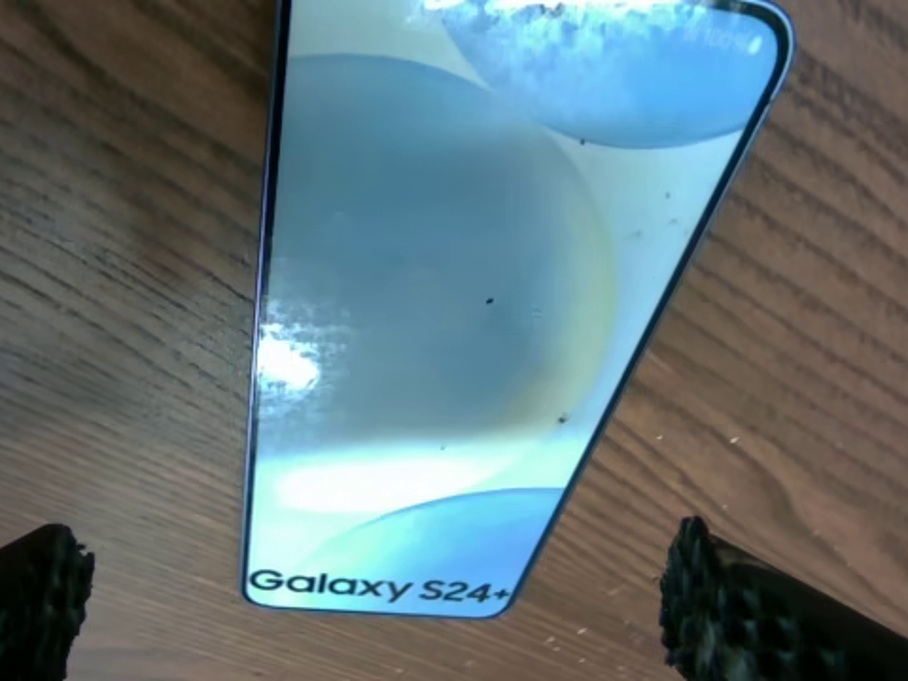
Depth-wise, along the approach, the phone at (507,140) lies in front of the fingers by 3 cm.
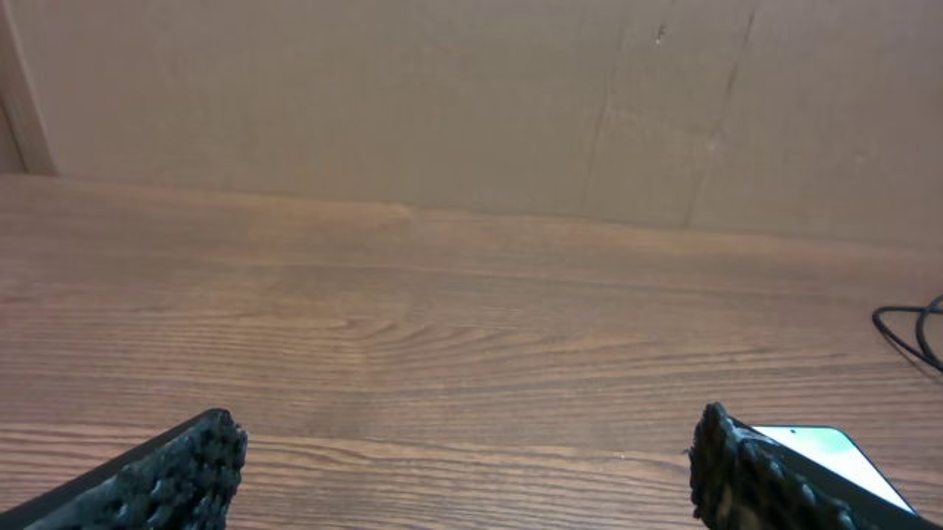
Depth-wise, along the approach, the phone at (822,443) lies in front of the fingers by 16 cm.
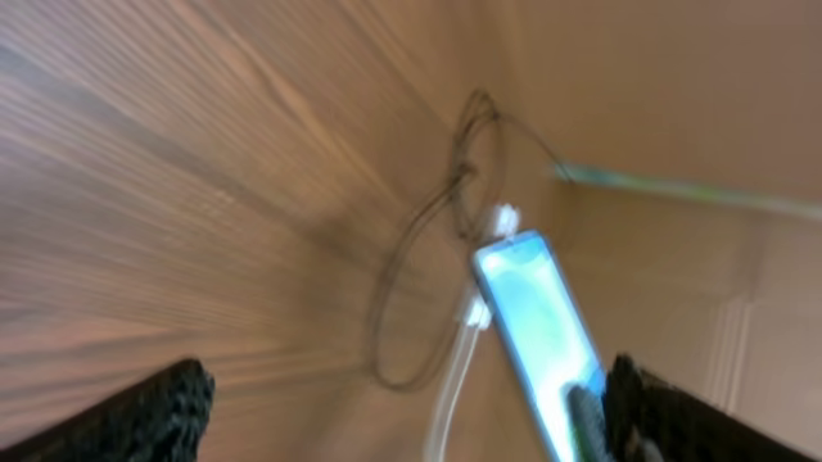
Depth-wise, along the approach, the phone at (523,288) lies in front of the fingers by 16 cm.
